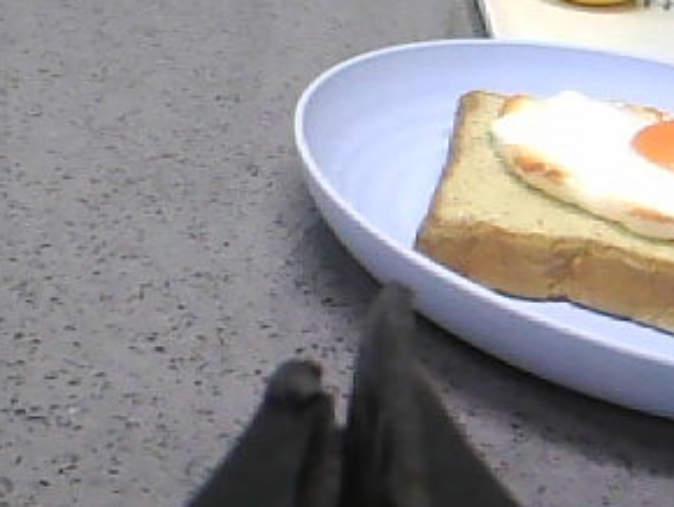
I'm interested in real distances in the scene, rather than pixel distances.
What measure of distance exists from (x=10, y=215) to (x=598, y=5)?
0.403 metres

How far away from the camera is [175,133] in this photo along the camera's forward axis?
1.284 ft

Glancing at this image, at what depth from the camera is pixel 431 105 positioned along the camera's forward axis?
407mm

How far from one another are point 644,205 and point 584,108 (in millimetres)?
66

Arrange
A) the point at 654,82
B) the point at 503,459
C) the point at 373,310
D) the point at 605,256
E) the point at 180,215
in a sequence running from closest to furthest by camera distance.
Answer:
the point at 373,310, the point at 503,459, the point at 605,256, the point at 180,215, the point at 654,82

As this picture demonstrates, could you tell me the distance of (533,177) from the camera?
326 mm

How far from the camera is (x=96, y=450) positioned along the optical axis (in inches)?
9.41

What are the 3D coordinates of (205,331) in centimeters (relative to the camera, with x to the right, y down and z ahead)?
(-3.2, 1.9, 28.4)

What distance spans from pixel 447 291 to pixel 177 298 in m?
0.072

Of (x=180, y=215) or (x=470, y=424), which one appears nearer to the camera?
(x=470, y=424)

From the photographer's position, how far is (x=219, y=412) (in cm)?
25.5

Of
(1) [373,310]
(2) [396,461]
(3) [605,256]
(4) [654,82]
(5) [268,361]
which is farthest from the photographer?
(4) [654,82]

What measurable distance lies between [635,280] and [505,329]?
5.9 cm

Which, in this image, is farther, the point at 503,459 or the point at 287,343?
the point at 287,343

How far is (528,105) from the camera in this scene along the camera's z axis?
36.7cm

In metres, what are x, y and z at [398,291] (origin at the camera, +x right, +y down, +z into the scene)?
(0.007, 0.004, 0.130)

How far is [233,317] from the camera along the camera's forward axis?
0.291 metres

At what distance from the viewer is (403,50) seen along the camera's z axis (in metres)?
0.405

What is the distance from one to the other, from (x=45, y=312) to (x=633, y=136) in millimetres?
184

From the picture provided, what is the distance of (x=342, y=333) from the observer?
0.292 meters

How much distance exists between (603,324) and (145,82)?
0.676 feet

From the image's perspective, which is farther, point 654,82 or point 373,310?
point 654,82

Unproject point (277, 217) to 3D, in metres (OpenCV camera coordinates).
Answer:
(-0.018, -0.011, 0.345)
